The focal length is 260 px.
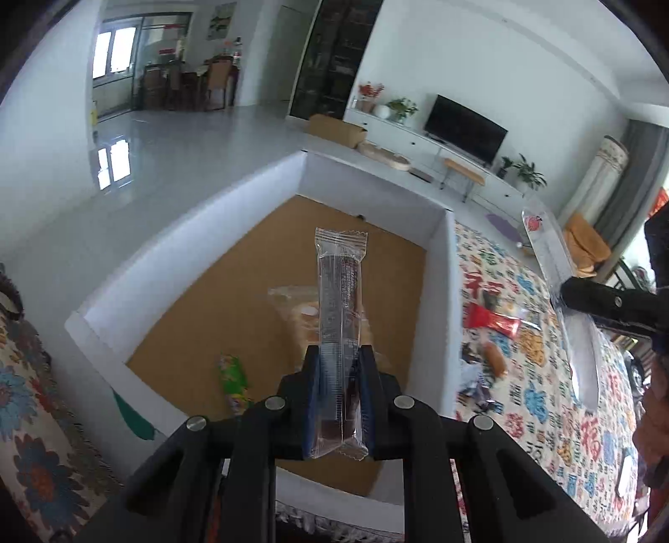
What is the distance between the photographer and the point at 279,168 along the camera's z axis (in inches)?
15.59

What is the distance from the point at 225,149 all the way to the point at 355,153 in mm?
1306

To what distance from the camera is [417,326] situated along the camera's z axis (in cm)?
33.9

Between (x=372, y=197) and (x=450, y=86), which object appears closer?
(x=372, y=197)

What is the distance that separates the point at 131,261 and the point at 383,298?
0.322 meters

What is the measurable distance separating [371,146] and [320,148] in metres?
0.630

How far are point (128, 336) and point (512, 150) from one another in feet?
10.624

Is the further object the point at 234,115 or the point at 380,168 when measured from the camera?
the point at 234,115

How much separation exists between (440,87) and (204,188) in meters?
2.608

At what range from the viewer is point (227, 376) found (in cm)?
21.4

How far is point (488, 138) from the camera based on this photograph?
219.8 centimetres

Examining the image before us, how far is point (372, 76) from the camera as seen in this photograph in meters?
2.400

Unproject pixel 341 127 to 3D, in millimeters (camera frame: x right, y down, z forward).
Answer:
(64, -1563, 2492)

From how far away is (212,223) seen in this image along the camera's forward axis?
291 millimetres

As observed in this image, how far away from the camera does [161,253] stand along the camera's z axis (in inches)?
8.69

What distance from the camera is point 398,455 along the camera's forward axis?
6.2 cm

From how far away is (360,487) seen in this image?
0.178m

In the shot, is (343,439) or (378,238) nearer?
(343,439)

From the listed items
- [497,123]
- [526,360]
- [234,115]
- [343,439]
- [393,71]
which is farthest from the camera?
[234,115]

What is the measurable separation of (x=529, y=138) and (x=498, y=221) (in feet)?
3.616

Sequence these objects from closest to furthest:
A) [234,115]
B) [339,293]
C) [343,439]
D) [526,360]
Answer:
1. [343,439]
2. [339,293]
3. [526,360]
4. [234,115]

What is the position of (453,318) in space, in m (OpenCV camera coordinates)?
(0.119, 0.045, 0.236)

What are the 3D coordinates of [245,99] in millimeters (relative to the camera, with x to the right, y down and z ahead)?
(-1435, -2800, 3337)
